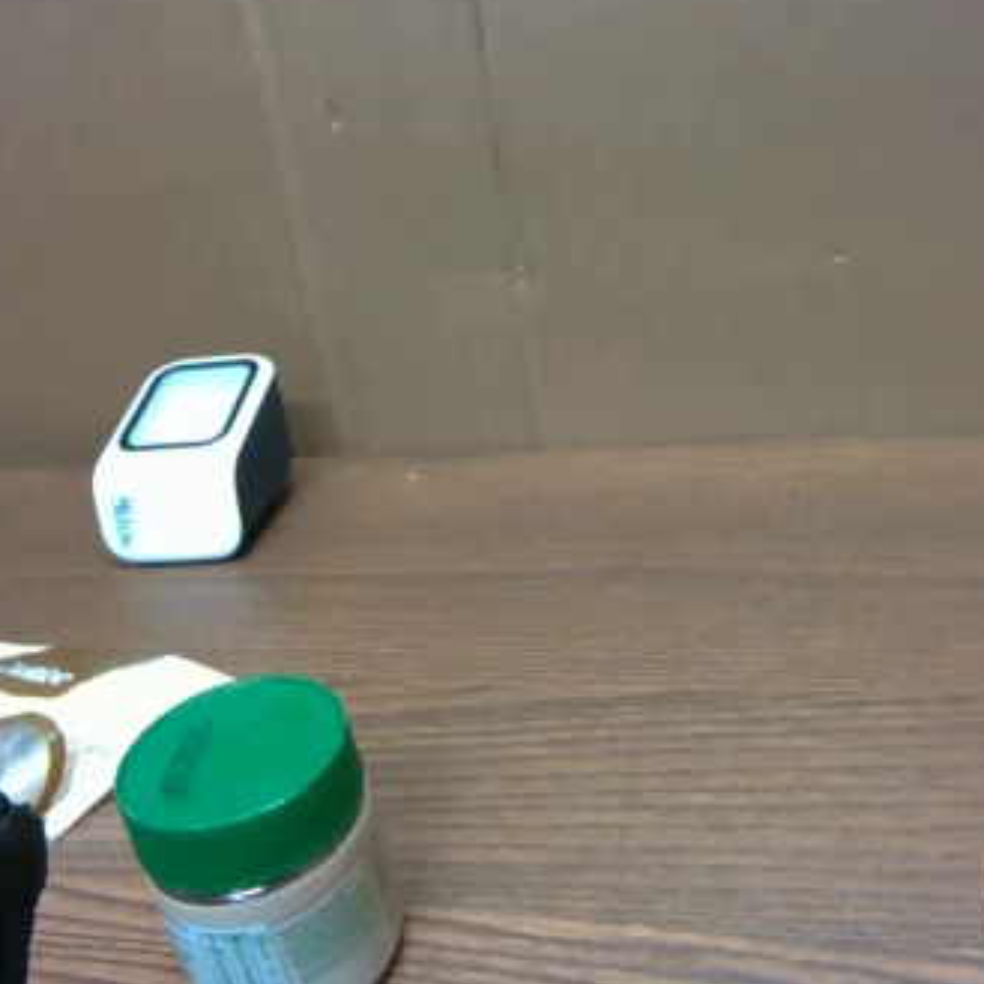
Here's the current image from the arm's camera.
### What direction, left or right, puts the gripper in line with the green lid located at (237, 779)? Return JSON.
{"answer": "left"}

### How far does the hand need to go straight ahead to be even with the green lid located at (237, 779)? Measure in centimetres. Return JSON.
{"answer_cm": 13.4}

